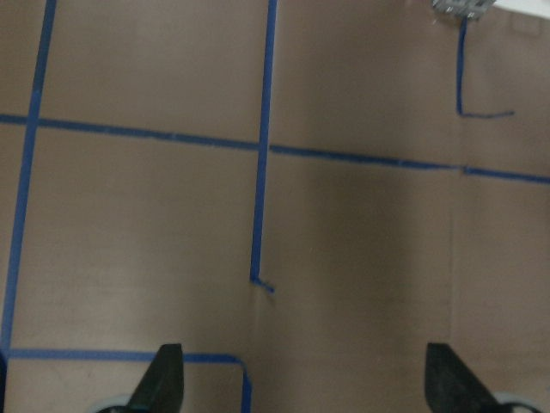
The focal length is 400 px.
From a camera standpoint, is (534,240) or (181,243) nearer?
(181,243)

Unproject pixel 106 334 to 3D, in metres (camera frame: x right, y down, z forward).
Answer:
(-0.172, 0.127, 0.401)

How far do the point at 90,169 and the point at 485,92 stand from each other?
1.585 ft

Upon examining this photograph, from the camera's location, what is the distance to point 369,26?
1.610 feet

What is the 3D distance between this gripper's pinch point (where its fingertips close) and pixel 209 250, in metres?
0.28

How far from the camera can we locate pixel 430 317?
0.47 metres

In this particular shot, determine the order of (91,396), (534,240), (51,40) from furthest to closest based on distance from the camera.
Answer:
(534,240), (51,40), (91,396)

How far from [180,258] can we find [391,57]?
348mm

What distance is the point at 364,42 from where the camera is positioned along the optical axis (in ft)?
1.60

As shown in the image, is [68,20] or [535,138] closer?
[68,20]

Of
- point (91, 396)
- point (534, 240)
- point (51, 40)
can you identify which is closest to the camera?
point (91, 396)

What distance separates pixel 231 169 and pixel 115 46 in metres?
0.18

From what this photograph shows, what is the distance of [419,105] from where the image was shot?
1.612 ft

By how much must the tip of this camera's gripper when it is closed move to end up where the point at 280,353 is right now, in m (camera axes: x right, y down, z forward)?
(-0.009, 0.099, 0.270)

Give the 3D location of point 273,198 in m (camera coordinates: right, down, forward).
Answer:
(-0.004, -0.011, 0.445)

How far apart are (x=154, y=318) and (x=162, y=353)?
11.65 inches

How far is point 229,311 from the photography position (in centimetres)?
42.4

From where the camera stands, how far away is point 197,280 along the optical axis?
0.42 metres

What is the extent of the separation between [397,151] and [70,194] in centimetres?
36.7

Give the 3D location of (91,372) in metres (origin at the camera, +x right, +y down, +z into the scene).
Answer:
(-0.185, 0.164, 0.396)

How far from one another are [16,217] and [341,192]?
13.42 inches

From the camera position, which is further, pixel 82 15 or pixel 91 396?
pixel 82 15

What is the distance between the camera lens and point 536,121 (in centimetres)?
52.2

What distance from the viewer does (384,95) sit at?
484 mm

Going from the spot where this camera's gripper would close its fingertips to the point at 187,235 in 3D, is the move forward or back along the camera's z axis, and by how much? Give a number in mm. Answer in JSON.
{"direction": "forward", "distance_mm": 264}

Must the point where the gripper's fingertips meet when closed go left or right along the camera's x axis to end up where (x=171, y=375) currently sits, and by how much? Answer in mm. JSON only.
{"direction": "left", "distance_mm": 47}

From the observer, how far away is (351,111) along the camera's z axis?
474 millimetres
